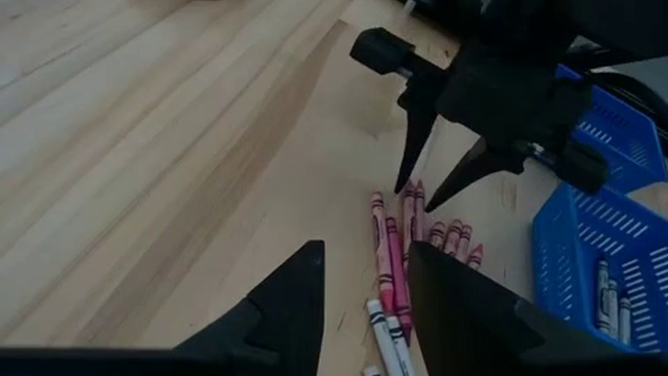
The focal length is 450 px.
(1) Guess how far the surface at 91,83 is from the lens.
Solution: Somewhere near 30.6 centimeters.
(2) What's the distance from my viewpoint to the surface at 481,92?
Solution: Its depth is about 23.4 centimeters.
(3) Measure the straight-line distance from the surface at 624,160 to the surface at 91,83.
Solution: I get 46.4 centimeters.
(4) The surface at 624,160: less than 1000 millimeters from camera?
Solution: yes
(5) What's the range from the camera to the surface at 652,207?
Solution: Maybe 49.4 centimeters.
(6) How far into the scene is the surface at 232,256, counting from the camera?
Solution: The camera is 26.7 centimeters from the surface at 232,256.
